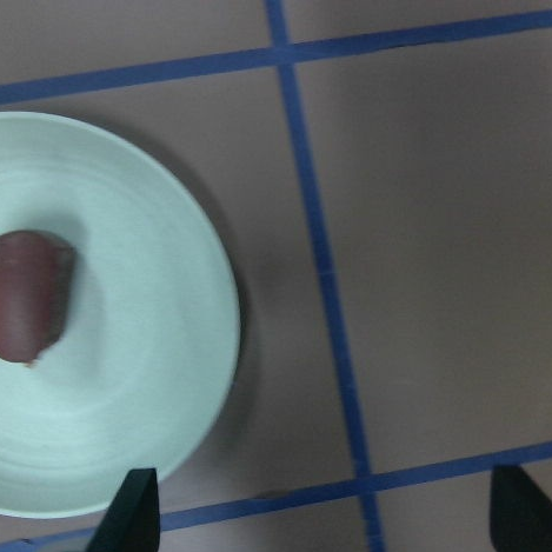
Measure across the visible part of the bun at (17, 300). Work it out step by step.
Actual size: about 6.2 cm
Edge pixels: (7, 360), (29, 231)
Size in the image = sqrt((29 - 7)^2 + (360 - 231)^2) = 131 px
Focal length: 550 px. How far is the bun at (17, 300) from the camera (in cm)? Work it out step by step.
Depth = focal length * actual size / size in the image = 550 * 6.2 / 131 = 26.0 cm
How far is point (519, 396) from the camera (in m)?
0.300
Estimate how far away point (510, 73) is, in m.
0.285
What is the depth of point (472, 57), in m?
0.284
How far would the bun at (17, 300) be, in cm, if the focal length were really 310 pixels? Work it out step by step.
Depth = focal length * actual size / size in the image = 310 * 6.2 / 131 = 14.7 cm
